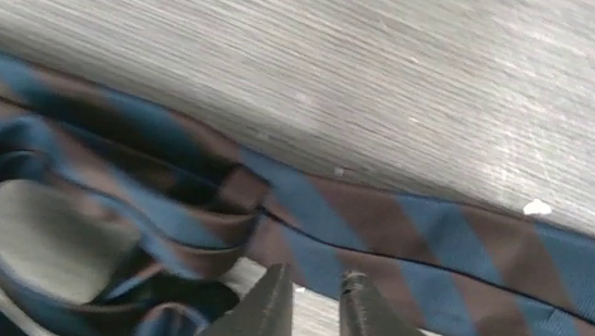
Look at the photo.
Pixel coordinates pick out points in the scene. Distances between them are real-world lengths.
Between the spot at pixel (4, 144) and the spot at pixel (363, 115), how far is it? Somewhere around 13.7 centimetres.
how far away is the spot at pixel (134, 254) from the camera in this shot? About 24.1 centimetres from the camera.
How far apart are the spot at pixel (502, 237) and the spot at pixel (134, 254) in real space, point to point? Approximately 15.8 centimetres.
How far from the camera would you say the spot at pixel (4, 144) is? It's about 20.9 centimetres away.
